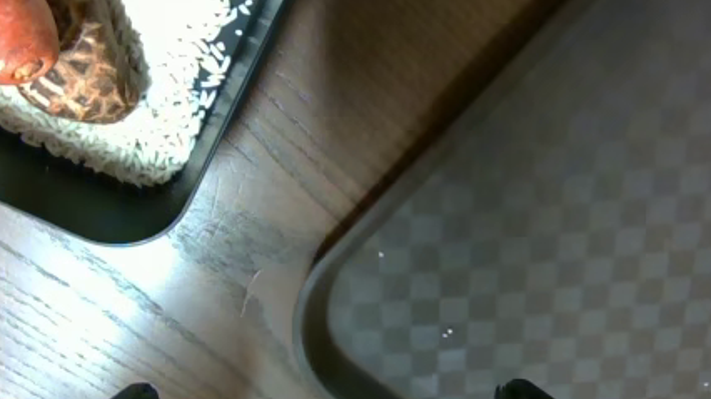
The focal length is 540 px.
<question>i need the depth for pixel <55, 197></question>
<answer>Around 6.9 inches.</answer>
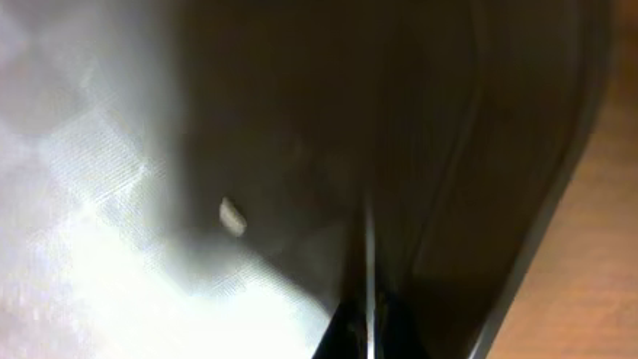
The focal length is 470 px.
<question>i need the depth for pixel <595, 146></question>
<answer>Around 3.4 inches.</answer>
